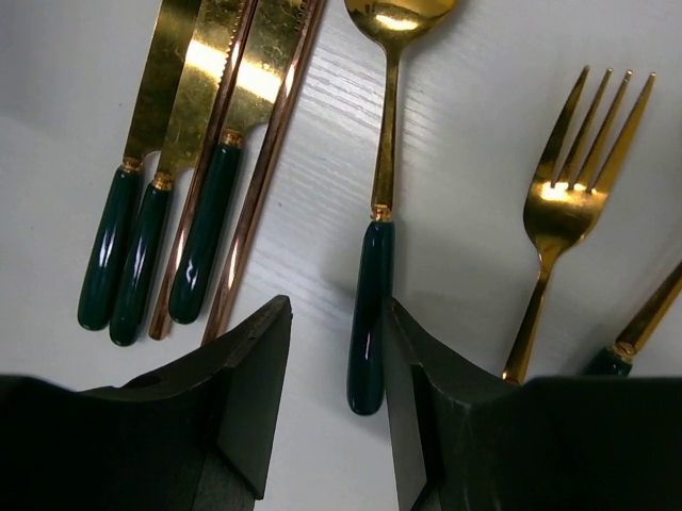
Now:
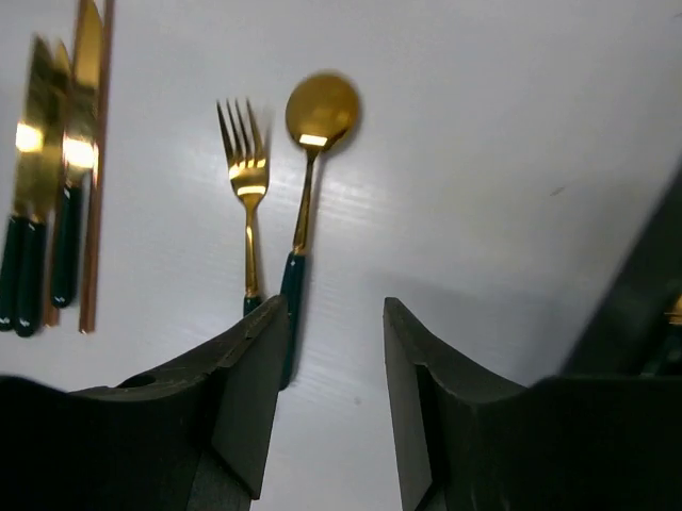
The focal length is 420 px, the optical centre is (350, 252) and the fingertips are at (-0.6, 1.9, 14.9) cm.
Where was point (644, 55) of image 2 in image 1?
out of view
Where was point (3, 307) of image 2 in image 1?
[95, 302]
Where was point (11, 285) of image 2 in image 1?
[111, 277]
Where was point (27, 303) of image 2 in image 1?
[130, 304]
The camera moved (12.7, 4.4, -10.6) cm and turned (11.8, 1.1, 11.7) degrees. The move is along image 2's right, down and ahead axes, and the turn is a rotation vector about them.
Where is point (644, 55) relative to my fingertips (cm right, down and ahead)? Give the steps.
Same point in image 1: out of view, so can't triangulate
Estimated depth ≈ 20.0 cm
Right of the camera ≈ 14.2 cm
Down from the camera ≈ -9.5 cm
From the fingertips = (right, down, depth) - fingertips = (14.2, -9.5, 20.0) - (-0.6, 1.9, 14.9) = (14.8, -11.4, 5.1) cm
Between the fingers? no
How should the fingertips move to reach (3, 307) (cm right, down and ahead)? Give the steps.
Same point in image 1: (95, 302)
Lens distortion: small
Without the rotation = (95, 302) rotated by (-11.8, -1.1, -11.7) degrees = (94, 451)
Parallax in y = 451 - 307 = 144 px
Pixels from centre = 451 - 252 = 199 px
Depth = (focal length × move down - pixels from centre × move ahead) / parallax = (420 × 4.4 - 199 × (-10.6)) / 144 = (1848 - (-2109.4)) / 144 = 3957.4 / 144 = 27.5 cm
Right of the camera ≈ -23.1 cm
Down from the camera ≈ 3.6 cm
From the fingertips = (right, down, depth) - fingertips = (-23.1, 3.6, 27.5) - (-0.6, 1.9, 14.9) = (-22.5, 1.7, 12.6) cm
Between the fingers? no
